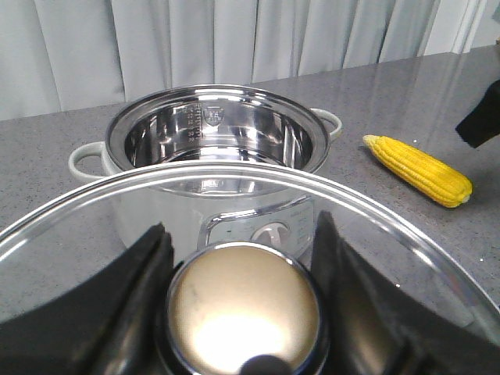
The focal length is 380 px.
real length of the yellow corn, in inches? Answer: 6.9 inches
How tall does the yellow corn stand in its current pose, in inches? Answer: 1.8 inches
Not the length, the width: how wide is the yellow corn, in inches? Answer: 2.0 inches
